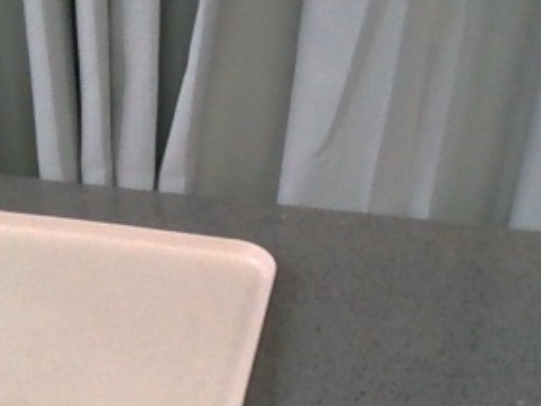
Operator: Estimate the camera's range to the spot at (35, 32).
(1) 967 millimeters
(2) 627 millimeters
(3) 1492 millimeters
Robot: (2) 627 millimeters
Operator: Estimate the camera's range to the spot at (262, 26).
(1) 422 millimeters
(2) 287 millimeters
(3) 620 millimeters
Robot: (3) 620 millimeters
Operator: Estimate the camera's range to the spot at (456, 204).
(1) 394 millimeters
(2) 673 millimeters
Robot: (2) 673 millimeters
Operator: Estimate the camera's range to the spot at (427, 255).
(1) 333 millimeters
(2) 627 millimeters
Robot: (2) 627 millimeters
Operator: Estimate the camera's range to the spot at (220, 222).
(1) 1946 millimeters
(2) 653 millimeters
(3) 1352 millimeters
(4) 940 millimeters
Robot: (2) 653 millimeters
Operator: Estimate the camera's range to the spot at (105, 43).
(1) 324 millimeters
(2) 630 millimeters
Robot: (2) 630 millimeters
